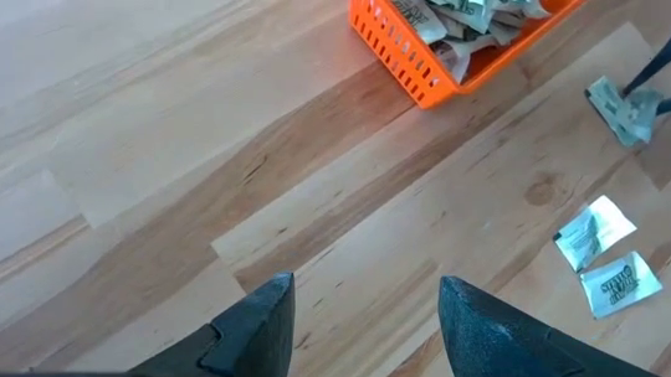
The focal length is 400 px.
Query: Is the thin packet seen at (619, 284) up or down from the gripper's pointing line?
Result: down
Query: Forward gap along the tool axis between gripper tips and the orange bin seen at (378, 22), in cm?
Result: 19.6 cm
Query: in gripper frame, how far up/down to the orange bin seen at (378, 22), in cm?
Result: up: 9.2 cm
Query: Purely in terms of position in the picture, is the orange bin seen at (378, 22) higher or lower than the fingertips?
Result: higher
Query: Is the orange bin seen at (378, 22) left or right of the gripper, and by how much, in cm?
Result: right: 1.7 cm
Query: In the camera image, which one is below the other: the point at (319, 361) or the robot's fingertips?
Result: the point at (319, 361)
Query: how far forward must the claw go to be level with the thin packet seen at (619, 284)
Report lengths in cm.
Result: 17.8 cm
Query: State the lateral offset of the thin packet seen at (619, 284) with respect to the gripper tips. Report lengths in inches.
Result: right: 8.2 in
